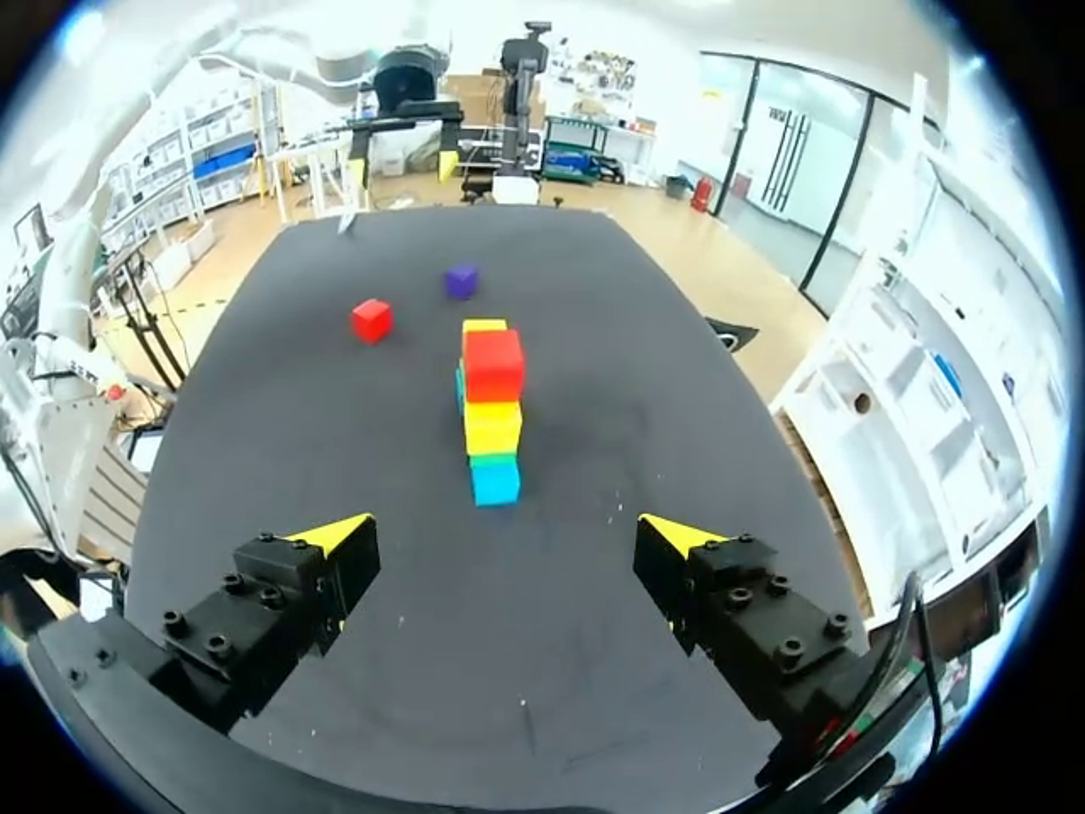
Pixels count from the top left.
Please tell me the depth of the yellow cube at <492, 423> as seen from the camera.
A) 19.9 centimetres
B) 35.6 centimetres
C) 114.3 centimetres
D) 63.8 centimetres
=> A) 19.9 centimetres
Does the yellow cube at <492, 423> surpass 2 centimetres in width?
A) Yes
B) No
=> A) Yes
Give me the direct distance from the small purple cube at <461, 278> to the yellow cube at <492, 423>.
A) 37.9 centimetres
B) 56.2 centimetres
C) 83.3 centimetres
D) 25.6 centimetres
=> D) 25.6 centimetres
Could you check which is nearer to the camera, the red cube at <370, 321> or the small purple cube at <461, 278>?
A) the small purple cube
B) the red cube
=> B) the red cube
